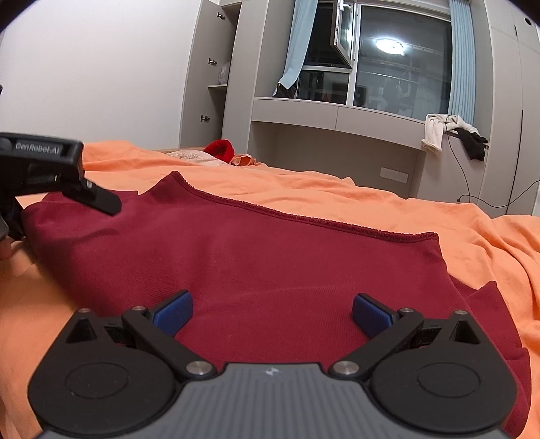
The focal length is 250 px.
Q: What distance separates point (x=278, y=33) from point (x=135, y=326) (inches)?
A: They're about 97.5 inches apart.
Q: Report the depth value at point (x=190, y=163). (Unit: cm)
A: About 60.4 centimetres.
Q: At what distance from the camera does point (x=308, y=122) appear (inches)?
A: That's 66.6 inches.
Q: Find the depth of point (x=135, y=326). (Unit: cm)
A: About 7.3 centimetres from the camera.
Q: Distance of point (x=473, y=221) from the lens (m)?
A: The camera is 0.409 metres from point (x=473, y=221).
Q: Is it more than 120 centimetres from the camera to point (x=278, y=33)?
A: Yes
